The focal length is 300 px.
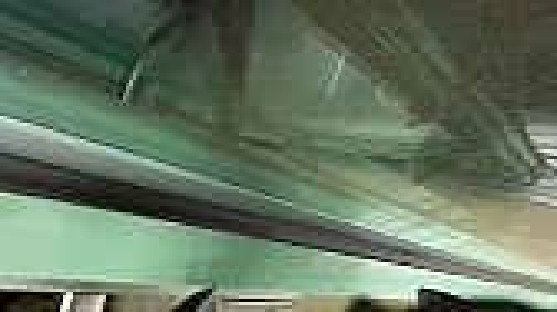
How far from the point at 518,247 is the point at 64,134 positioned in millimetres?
336

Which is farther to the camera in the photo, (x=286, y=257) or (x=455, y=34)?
(x=286, y=257)

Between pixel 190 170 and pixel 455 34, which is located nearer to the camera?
pixel 455 34

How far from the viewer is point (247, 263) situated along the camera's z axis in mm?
146

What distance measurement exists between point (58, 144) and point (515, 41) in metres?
0.153

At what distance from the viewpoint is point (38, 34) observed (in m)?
0.081

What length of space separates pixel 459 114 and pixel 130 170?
0.439ft

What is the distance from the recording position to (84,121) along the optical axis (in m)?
0.107

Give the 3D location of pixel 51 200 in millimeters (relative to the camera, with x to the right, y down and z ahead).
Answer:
(-75, 15, 99)

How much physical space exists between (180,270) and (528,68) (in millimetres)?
147

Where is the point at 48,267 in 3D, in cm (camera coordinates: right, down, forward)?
(-7.9, 3.8, 10.2)

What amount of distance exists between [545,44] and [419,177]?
3.29 inches

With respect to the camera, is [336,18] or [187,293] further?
[187,293]

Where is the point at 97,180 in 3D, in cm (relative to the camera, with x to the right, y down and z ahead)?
(-7.2, 1.0, 11.9)

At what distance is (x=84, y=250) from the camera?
10.7 centimetres

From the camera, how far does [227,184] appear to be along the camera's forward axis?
14.2 centimetres

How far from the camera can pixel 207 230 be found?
0.437 ft

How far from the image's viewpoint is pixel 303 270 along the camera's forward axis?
0.164 metres

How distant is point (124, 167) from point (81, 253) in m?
0.035

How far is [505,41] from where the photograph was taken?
0.088m

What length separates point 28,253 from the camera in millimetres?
98
